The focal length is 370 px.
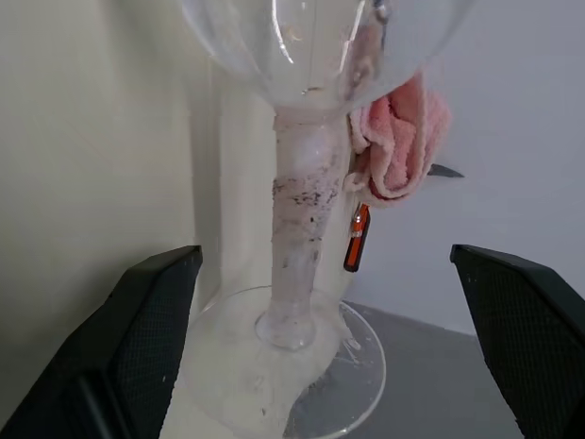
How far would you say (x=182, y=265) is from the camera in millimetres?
86

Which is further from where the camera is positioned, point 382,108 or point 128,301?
point 382,108

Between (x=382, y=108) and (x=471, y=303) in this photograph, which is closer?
(x=471, y=303)

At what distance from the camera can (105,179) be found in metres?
0.089

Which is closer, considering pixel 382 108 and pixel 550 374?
pixel 550 374

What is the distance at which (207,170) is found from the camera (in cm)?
13.1

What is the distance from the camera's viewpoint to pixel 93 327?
0.201ft

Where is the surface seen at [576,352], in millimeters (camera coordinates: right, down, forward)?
(47, 22, 62)

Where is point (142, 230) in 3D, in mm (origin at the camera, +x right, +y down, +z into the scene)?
(-43, 3, 106)

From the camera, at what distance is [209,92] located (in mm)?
122

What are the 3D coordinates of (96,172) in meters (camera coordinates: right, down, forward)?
(-0.046, -0.011, 0.087)

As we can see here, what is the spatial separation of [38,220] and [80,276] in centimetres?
1.8

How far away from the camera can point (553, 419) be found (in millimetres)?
65

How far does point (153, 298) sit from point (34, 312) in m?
0.031

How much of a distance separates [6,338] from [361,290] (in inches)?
26.10

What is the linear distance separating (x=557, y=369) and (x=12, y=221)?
0.103 meters

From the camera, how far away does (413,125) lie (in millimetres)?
368

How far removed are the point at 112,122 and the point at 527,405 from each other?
107 millimetres

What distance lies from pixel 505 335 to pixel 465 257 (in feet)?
0.085

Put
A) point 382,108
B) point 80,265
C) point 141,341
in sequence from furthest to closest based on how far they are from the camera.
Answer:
point 382,108 > point 80,265 > point 141,341

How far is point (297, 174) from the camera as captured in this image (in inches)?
3.90

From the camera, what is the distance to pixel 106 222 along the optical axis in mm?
92

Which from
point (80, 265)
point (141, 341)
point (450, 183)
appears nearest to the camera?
point (141, 341)
